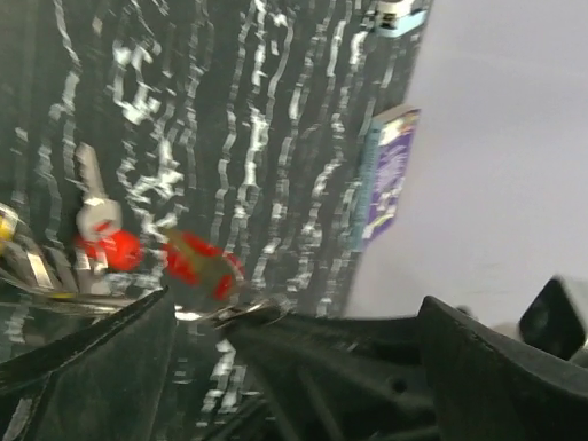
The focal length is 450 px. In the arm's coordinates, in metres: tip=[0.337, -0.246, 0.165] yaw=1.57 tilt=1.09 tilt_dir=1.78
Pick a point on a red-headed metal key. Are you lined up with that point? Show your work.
Red-headed metal key: pixel (196, 262)
Spot straight below the gripper: (12, 192)
Offset right in the image ≈ 0.033 m
Offset up in the image ≈ -0.038 m
Image right, in the arm's axes = (cos(yaw), sin(yaw)) = (cos(1.57), sin(1.57)) = (0.001, 1.000)
Image up, in the arm's axes = (-sin(yaw), cos(yaw)) = (-1.000, 0.001)
Move = offset right × image right + offset up × image up = 0.033 × (0.001, 1.000) + (-0.038) × (-1.000, 0.001) = (0.038, 0.033) m
Goal = tip + move = (0.337, -0.246) + (0.038, 0.033) = (0.375, -0.213) m
Length of the move = √(0.038² + 0.033²) = 0.050 m
Lined up (within 0.02 m)? 0.050 ≥ 0.02, so no
